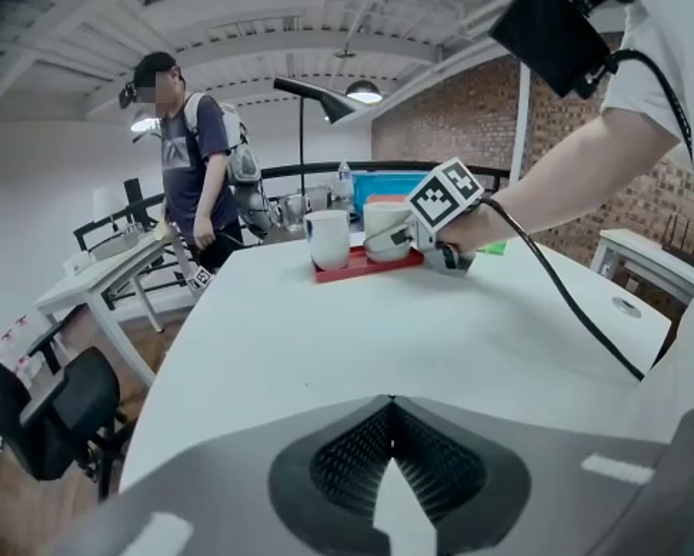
Measured from the camera, the spot at pixel (280, 262) is 46.6 cm away.
Between the spot at pixel (273, 163) and the spot at pixel (441, 419), the distance is 620.6 cm.
The depth of the spot at pixel (214, 372) is 21.8 cm.
The camera is separated from the spot at pixel (441, 419) by 7.0 cm.
